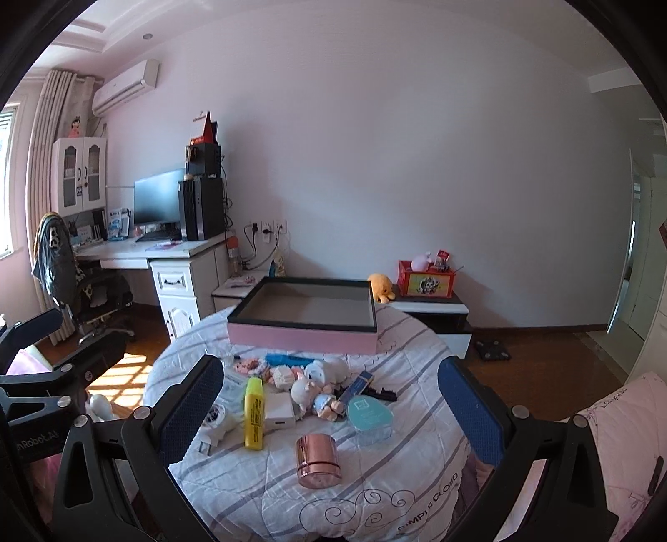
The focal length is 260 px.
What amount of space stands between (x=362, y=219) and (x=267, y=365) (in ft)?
4.266

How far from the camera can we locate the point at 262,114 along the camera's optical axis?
135.3 cm

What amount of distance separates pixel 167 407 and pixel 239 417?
27.3cm

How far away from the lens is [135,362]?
4.320 feet

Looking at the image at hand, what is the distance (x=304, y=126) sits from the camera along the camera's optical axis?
1367 mm

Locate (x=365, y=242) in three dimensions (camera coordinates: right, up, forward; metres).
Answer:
(0.232, 0.270, 1.580)

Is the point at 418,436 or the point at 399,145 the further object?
the point at 399,145

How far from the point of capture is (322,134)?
1380 millimetres

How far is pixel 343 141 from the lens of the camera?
138.3 centimetres

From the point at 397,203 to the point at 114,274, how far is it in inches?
77.15

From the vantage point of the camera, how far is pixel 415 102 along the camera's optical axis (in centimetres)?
124.8

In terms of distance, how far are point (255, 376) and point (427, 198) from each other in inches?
58.05

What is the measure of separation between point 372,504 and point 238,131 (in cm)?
184.5

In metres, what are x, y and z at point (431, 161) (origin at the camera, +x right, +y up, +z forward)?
(0.636, 0.771, 1.369)

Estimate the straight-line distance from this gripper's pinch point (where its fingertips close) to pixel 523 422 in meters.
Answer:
0.096

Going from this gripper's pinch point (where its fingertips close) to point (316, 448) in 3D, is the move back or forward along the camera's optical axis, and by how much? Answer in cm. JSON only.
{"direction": "forward", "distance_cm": 9.9}

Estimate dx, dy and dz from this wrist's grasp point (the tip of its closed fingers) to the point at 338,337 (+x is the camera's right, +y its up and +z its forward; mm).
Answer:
(16, -54, 311)

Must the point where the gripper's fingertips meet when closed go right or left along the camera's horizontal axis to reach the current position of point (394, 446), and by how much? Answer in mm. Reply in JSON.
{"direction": "right", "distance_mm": 78}

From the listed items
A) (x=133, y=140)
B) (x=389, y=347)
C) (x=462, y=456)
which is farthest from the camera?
(x=133, y=140)

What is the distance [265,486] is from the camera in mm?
206

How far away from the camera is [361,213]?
152.2 cm

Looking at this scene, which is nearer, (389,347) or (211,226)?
(389,347)

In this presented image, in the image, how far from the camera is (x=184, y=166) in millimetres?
1496

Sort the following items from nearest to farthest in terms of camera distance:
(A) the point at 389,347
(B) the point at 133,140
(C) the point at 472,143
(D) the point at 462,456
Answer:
(D) the point at 462,456
(A) the point at 389,347
(C) the point at 472,143
(B) the point at 133,140

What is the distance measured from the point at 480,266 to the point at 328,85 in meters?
1.570

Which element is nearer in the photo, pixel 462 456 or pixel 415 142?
pixel 462 456

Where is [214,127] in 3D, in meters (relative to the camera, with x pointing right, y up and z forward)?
(-0.705, 0.976, 1.257)
